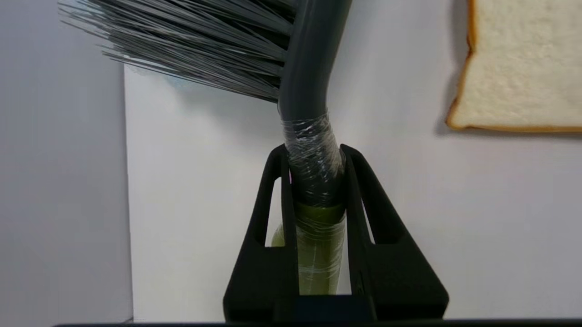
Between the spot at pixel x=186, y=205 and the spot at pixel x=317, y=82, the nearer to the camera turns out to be the spot at pixel x=317, y=82.
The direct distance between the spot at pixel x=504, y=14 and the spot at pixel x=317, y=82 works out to 11 centimetres.
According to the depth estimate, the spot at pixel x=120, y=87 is 31 centimetres from the camera.
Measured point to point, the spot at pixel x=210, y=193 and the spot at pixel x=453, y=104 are 21 centimetres apart.
